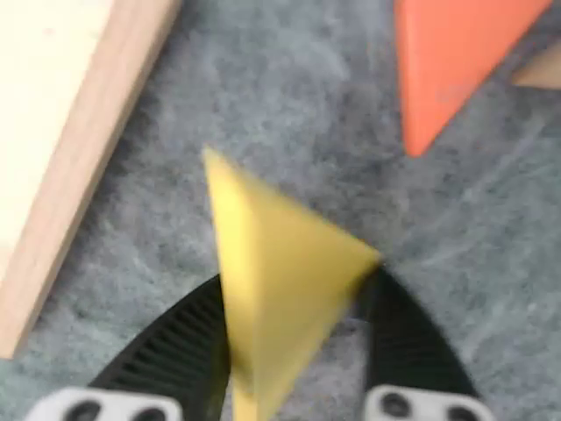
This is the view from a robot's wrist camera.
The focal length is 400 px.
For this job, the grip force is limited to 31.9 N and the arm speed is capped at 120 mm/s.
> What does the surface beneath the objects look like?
Mottled grey, like stone
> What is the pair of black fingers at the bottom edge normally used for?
They are used for gripping and holding objects.
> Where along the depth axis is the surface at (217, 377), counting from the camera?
roughly 0.090 meters
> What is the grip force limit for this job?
31.9 N
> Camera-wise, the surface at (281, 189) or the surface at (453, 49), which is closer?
the surface at (453, 49)
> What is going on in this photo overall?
A gripper with black fingers is at a yellow triangular piece near the bottom of the view. An orange pointed piece lies at the top right, and part of a pale wooden-edged item shows on the left.
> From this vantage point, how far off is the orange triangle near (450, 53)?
roughly 0.087 meters
